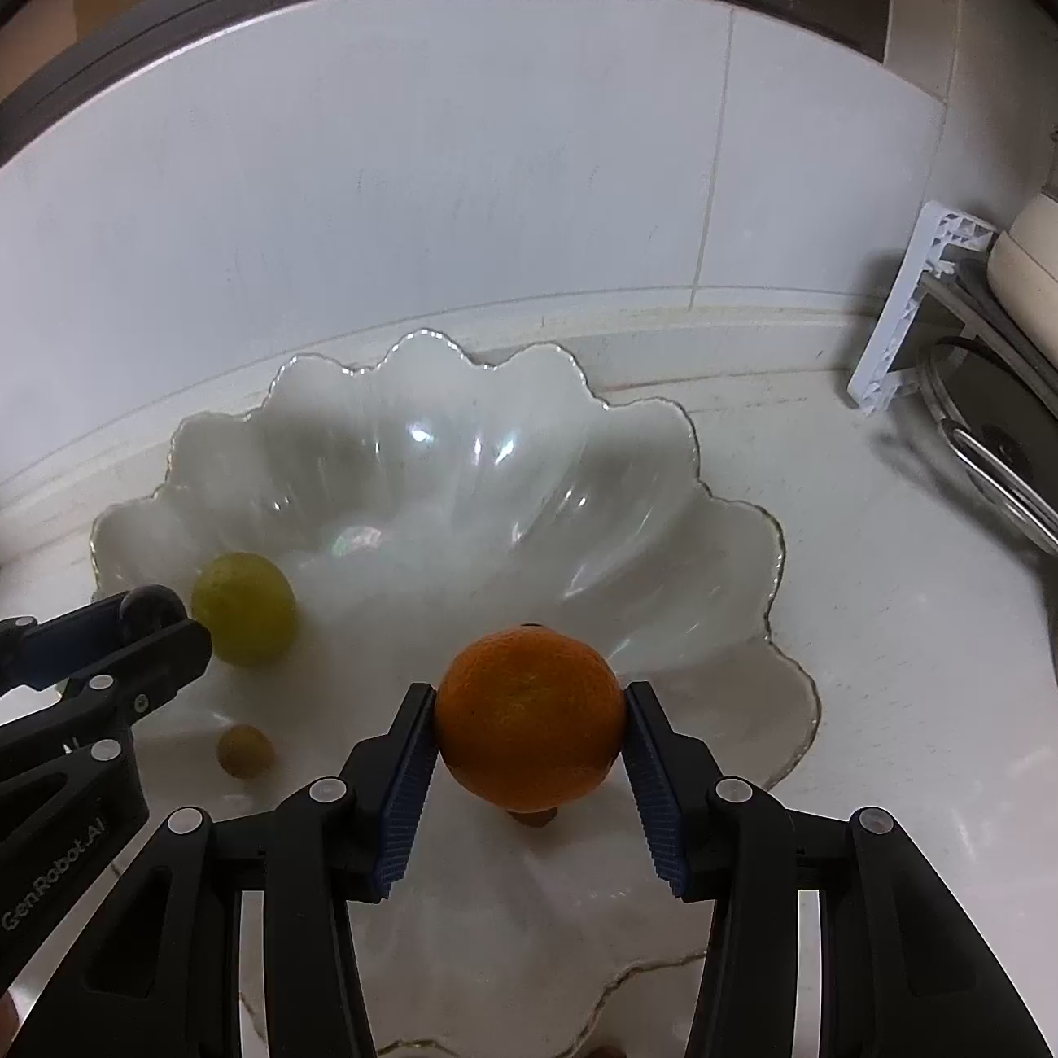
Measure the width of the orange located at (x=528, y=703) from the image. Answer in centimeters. 4.2 cm
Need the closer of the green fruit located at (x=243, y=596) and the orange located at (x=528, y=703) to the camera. The orange
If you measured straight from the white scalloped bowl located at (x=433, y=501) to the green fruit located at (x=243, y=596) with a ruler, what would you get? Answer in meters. 0.099 m
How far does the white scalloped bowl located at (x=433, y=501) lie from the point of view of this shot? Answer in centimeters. 23.4 cm
